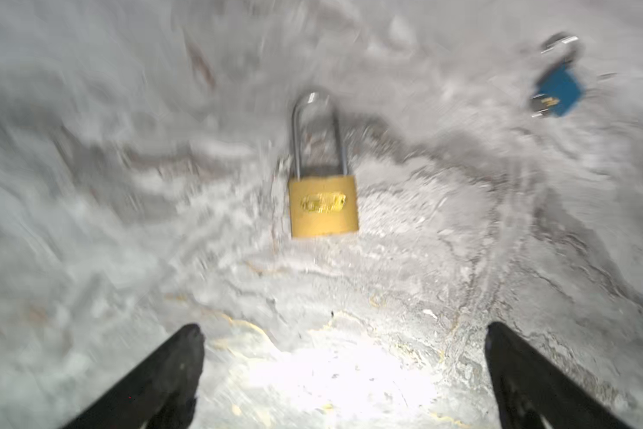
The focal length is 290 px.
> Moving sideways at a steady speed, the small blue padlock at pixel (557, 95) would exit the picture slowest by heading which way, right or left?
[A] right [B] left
[B]
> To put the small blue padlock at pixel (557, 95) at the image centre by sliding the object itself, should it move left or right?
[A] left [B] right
[A]
